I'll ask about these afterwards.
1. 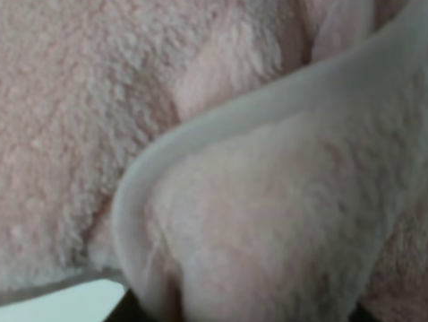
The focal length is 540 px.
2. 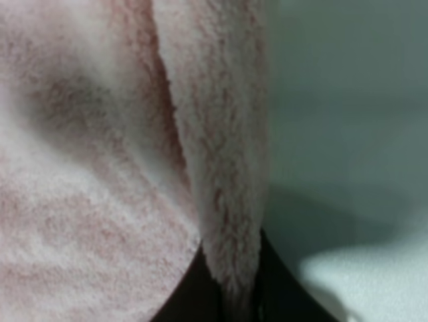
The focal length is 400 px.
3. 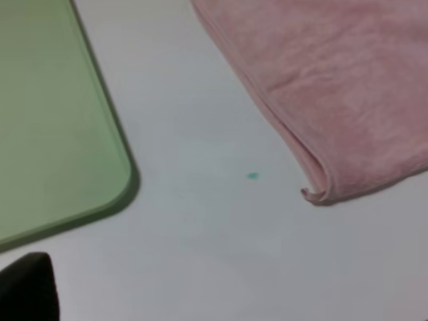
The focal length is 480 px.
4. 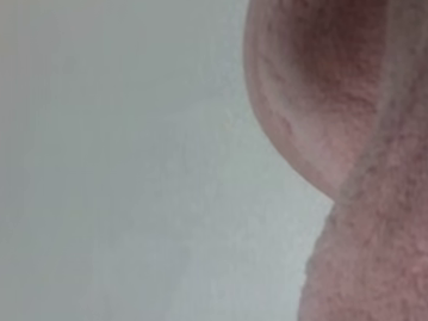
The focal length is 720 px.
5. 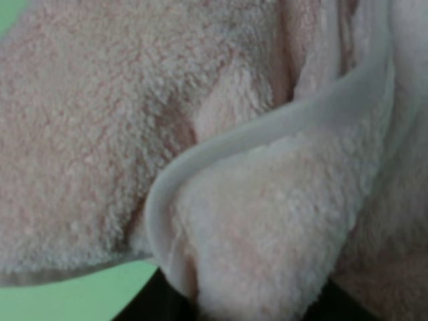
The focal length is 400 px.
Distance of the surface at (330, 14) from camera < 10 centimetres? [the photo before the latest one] no
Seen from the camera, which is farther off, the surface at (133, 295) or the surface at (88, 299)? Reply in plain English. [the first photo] In terms of distance to the camera, between the surface at (133, 295) and the surface at (88, 299) the larger belongs to the surface at (88, 299).
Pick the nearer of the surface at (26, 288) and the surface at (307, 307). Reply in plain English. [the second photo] The surface at (26, 288) and the surface at (307, 307) differ in depth, and the closer of them is the surface at (307, 307).
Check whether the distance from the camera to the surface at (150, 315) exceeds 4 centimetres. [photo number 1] yes
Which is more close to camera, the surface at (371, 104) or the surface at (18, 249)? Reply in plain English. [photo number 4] Looking at the surface at (371, 104) and the surface at (18, 249), what sits nearer the lens is the surface at (371, 104).
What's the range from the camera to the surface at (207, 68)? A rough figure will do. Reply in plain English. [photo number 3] From the look of it, the surface at (207, 68) is 48 centimetres from the camera.
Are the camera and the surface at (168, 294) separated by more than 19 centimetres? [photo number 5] no
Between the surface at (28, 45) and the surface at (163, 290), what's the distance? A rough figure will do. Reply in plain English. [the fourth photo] The 3D distance between the surface at (28, 45) and the surface at (163, 290) comes to 9 centimetres.
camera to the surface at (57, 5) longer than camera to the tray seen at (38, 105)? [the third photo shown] yes
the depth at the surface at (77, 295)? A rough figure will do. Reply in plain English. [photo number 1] The distance from the camera to the surface at (77, 295) is 22 centimetres.
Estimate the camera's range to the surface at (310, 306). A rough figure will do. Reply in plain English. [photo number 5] The camera sees the surface at (310, 306) at a depth of 8 centimetres.
